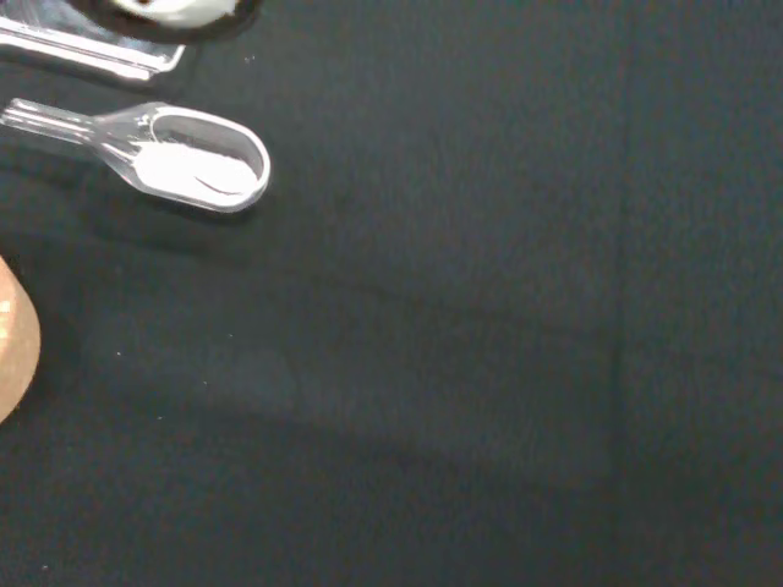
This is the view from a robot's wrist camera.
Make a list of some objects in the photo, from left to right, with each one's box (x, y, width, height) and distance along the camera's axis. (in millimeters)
- tan round object: [0, 258, 40, 164], 248 mm
- clear plastic scoop: [0, 99, 270, 114], 305 mm
- clear plastic tray: [0, 0, 185, 83], 328 mm

